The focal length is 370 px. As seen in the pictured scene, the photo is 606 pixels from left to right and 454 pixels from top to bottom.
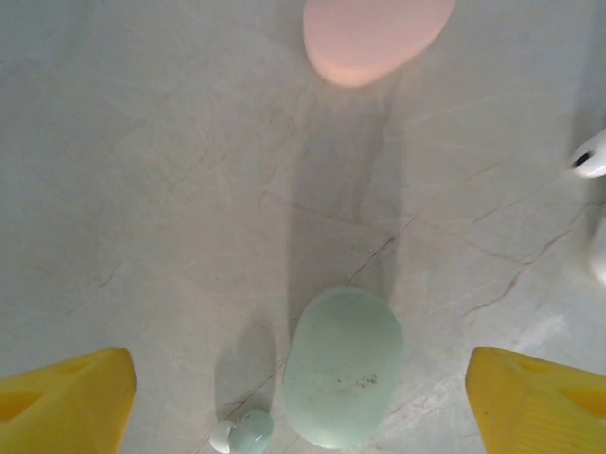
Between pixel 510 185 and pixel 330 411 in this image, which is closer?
pixel 330 411

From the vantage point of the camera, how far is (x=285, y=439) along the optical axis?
16.1cm

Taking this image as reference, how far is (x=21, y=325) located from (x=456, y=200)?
200 mm

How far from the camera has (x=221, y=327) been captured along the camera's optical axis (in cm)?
16.2

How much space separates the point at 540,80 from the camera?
15.5 cm

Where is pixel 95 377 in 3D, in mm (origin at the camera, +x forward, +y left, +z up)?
(79, 43, -32)

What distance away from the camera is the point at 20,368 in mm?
166

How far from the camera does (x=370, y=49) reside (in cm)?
13.4

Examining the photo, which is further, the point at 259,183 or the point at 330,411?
the point at 259,183

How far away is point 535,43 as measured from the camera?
0.155 metres

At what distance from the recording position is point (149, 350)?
0.536 feet

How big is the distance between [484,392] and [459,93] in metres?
0.124

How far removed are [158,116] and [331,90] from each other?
77mm

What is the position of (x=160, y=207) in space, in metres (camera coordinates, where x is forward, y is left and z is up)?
(0.163, 0.060, 0.009)

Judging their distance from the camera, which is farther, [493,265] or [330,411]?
[493,265]

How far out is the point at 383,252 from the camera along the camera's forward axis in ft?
0.520

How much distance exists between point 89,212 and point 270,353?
0.333 ft

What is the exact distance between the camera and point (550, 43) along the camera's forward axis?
0.508ft

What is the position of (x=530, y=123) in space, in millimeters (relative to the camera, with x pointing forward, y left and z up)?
(155, -98, 44)

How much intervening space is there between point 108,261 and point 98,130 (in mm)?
59

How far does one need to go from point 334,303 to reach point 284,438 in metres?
0.071
